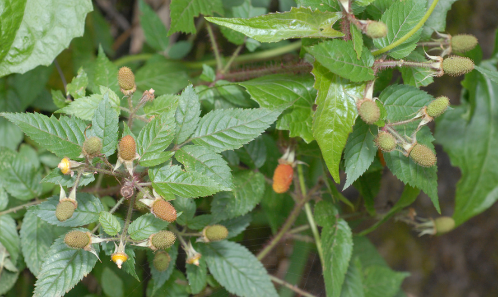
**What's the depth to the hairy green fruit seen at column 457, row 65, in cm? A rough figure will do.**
21 cm

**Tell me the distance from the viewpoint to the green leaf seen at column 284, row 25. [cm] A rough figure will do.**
21 cm

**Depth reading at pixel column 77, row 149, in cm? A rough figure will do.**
20 cm

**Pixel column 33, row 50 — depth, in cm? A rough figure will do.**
26 cm

